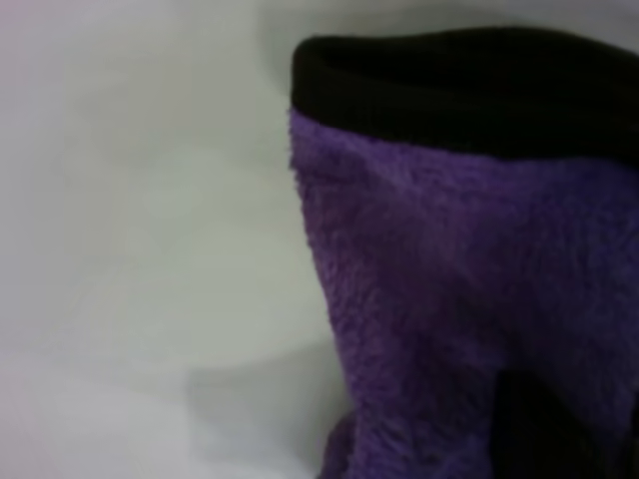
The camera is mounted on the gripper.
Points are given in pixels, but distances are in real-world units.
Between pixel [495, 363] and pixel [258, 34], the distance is 8.2 cm.
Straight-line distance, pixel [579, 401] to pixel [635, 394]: 0.9 cm.
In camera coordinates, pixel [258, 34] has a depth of 12.8 cm.
